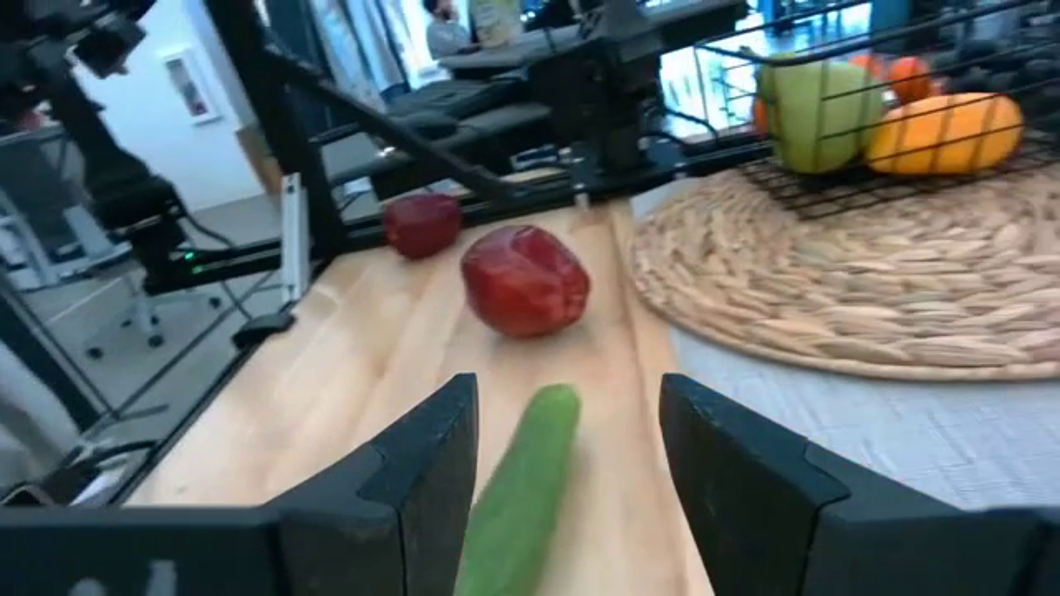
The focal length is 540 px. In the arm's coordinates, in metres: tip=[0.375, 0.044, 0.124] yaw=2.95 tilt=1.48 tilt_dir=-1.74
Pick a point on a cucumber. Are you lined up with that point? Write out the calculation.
Cucumber: pixel (517, 485)
Spot straight below the gripper: below the image
Error right in the image ≈ -0.038 m
Error up in the image ≈ 0.081 m
Image right, in the arm's axes = (cos(yaw), sin(yaw)) = (cos(2.95), sin(2.95)) = (-0.982, 0.190)
Image up, in the arm's axes = (-sin(yaw), cos(yaw)) = (-0.190, -0.982)
Move = error right × image right + error up × image up = -0.038 × (-0.982, 0.190) + 0.081 × (-0.190, -0.982) = (0.022, -0.087) m
Goal = tip + move = (0.375, 0.044) + (0.022, -0.087) = (0.397, -0.043) m
Length of the move = √(0.022² + (-0.087)²) = 0.090 m
Lined up (within 0.02 m)? 0.090 ≥ 0.02, so no
